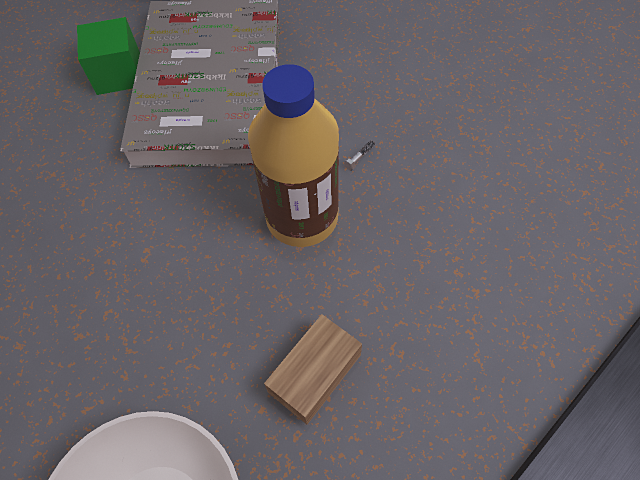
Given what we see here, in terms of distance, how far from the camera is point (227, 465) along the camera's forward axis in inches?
13.03

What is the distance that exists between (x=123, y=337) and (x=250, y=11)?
12.84 inches

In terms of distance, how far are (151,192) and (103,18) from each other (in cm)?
22.8

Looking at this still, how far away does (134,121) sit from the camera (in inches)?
18.79

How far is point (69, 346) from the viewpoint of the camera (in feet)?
1.344

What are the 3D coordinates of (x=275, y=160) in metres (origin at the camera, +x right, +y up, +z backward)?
(-0.028, 0.050, -0.351)

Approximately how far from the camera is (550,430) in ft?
1.205

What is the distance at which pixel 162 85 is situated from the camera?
496 millimetres

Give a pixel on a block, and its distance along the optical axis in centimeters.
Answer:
[313,368], 37.0 centimeters

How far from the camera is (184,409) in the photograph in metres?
0.386

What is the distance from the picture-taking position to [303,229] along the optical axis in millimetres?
419

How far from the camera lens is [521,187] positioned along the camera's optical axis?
1.524 ft

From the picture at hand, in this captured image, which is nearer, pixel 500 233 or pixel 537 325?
pixel 537 325

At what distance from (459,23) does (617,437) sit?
1.306 feet

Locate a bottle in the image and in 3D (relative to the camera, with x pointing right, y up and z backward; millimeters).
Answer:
(296, 158), at (-15, 50, -348)

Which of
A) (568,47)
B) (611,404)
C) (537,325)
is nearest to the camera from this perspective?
(611,404)

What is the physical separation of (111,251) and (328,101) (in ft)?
0.756

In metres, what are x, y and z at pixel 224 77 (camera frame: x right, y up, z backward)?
(-0.085, 0.144, -0.499)

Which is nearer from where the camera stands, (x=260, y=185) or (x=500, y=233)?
(x=260, y=185)
